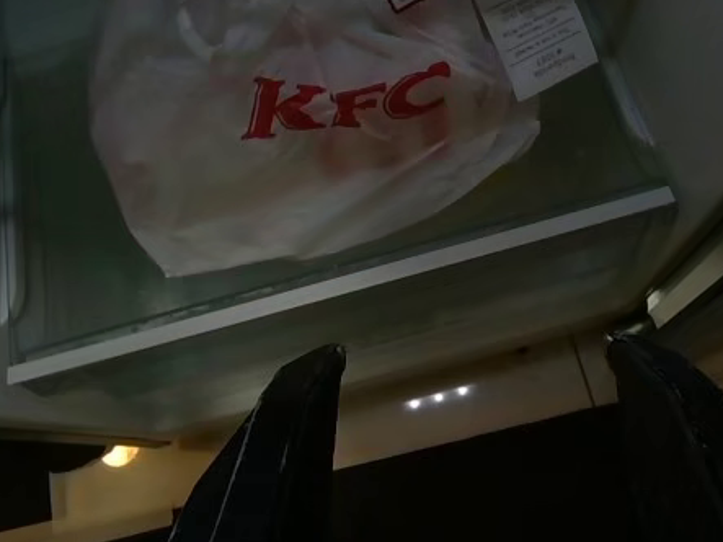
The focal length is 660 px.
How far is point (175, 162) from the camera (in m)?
0.33
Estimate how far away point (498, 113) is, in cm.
35.2
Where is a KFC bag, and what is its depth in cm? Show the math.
Position in the image: (278, 116)
Edge pixels: (93, 133), (476, 11)
Size in the image = sqrt((476 - 93)^2 + (133 - 11)^2) = 402 px
True size: about 20.4 cm
Distance from the camera = focal length * true size / size in the image = 660 * 20.4 / 402 = 33.5 cm
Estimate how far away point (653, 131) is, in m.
0.40
